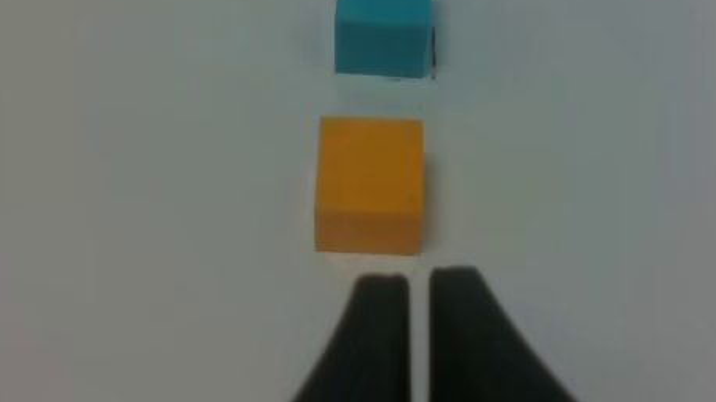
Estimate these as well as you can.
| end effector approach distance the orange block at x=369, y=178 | 21.7 centimeters |
